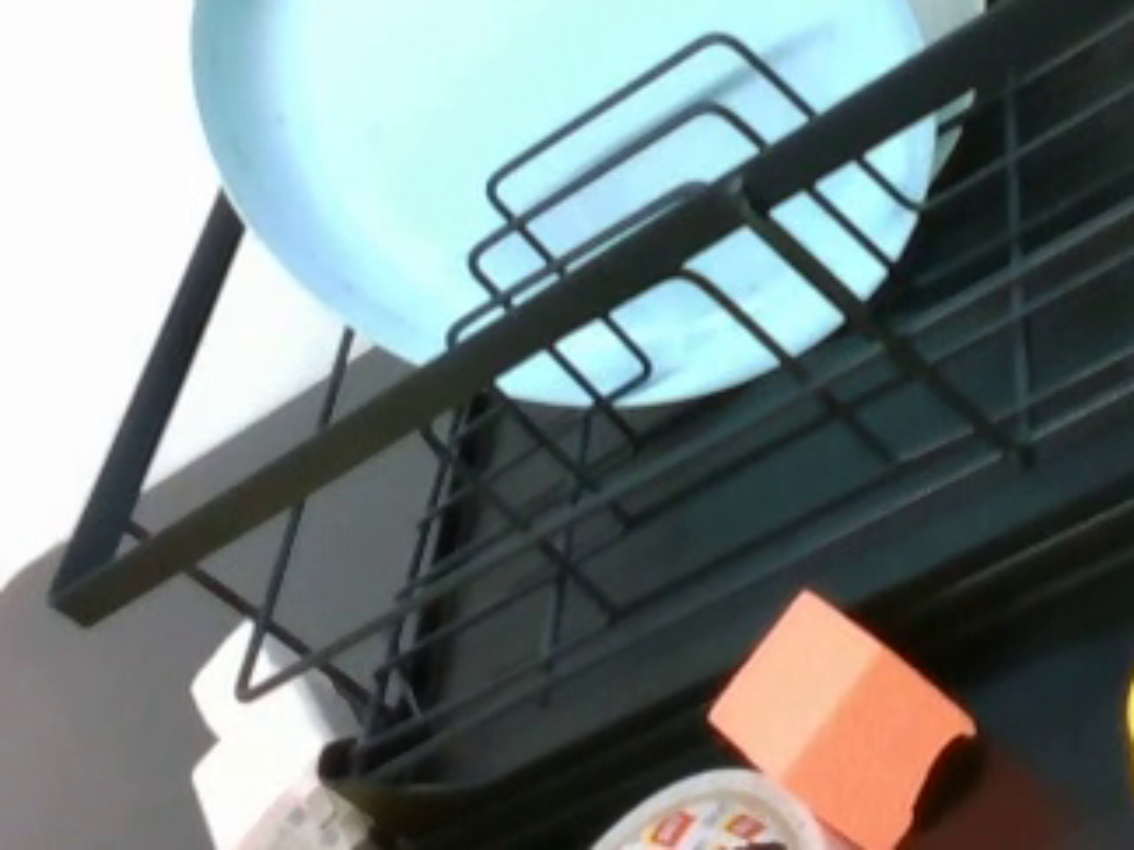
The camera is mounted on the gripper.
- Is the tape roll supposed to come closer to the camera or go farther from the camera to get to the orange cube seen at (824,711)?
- Farther.
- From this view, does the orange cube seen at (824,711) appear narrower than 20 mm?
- No.
